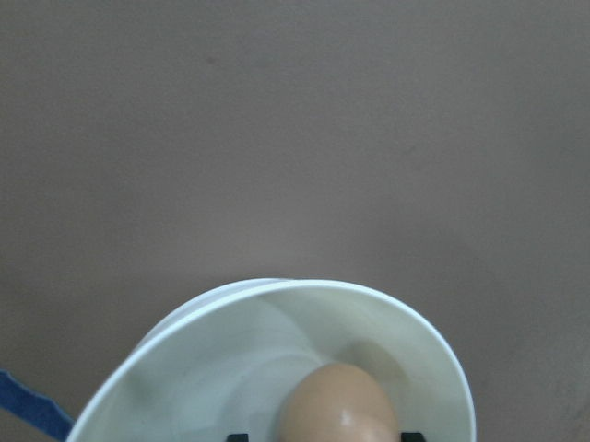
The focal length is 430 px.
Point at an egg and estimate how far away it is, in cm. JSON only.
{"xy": [339, 405], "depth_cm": 14.7}
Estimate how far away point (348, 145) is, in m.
0.162
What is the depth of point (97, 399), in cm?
14.3
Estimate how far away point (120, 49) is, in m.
0.133
